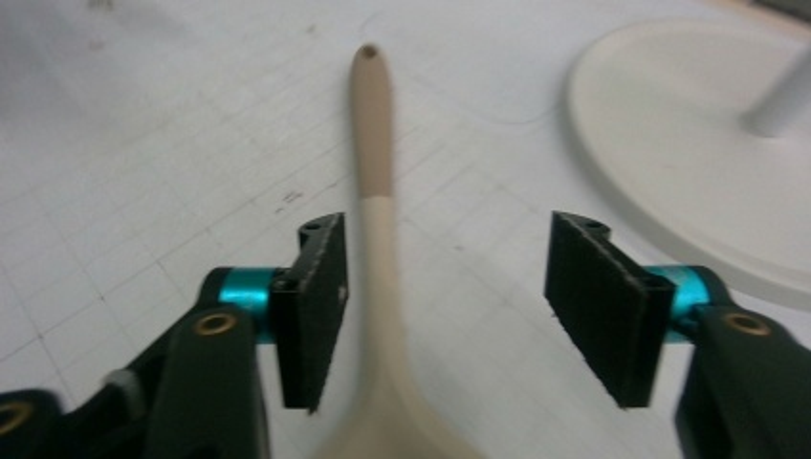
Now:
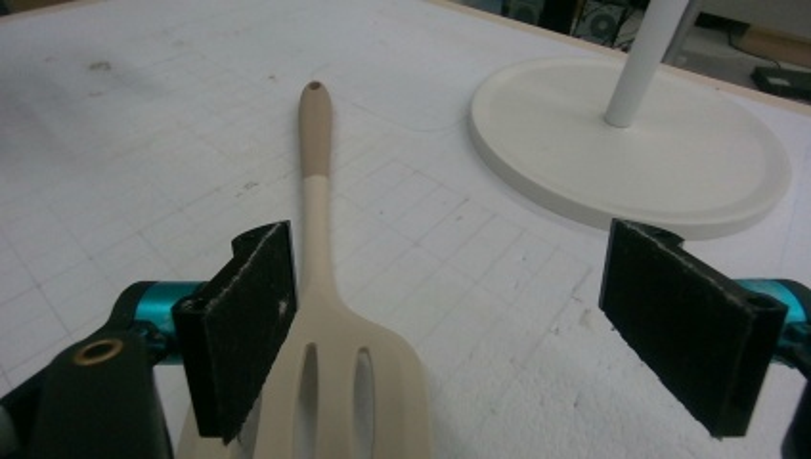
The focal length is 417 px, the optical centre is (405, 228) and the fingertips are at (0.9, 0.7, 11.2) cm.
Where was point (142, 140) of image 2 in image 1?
[156, 119]
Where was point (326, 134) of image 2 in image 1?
[386, 128]
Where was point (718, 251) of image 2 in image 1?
out of view
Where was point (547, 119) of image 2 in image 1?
[670, 117]
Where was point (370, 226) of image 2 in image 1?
[445, 270]
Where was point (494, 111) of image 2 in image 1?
[601, 101]
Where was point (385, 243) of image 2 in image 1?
[466, 298]
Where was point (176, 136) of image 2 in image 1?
[198, 115]
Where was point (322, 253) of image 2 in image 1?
[389, 313]
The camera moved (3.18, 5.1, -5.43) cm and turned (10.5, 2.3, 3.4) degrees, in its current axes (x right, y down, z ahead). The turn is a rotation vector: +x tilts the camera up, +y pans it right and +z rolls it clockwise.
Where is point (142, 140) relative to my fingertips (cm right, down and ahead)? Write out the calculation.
Match in image 1: (156, 119)
Lens distortion: small
Corrected for the turn = (156, 119) rotated by (-10.5, -2.3, -3.4) degrees = (136, 211)
Shift in y = 211 - 140 = 71 px
Pixels from centre = 211 - 228 = -17 px
Depth = (focal length · move down - pixels from centre · move ahead) / shift = (417 · 5.1 - (-17) · (-5.43)) / 71 = (2126.7 - 92.31) / 71 = 2034.39 / 71 = 28.7 cm
Right of the camera = (x - centre x) · depth / focal length = (142 - 405) · 28.7 / 417 = -18.1 cm
Down from the camera = (y - centre y) · depth / focal length = (140 - 228) · 28.7 / 417 = -6.1 cm
Offset = (right, down, depth) - fingertips = (-18.1, -6.1, 28.7) - (0.9, 0.7, 11.2) = (-19.0, -6.8, 17.5) cm
Between the fingers? no
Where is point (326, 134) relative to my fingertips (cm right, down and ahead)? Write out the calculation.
Match in image 1: (386, 128)
Lens distortion: small
Corrected for the turn = (386, 128) rotated by (-10.5, -2.3, -3.4) degrees = (366, 208)
Shift in y = 208 - 134 = 74 px
Pixels from centre = 208 - 228 = -20 px
Depth = (focal length · move down - pixels from centre · move ahead) / shift = (417 · 5.1 - (-20) · (-5.43)) / 74 = (2126.7 - 108.6) / 74 = 2018.1 / 74 = 27.3 cm
Right of the camera = (x - centre x) · depth / focal length = (326 - 405) · 27.3 / 417 = -5.2 cm
Down from the camera = (y - centre y) · depth / focal length = (134 - 228) · 27.3 / 417 = -6.2 cm
Offset = (right, down, depth) - fingertips = (-5.2, -6.2, 27.3) - (0.9, 0.7, 11.2) = (-6.1, -6.9, 16.1) cm
Between the fingers? no
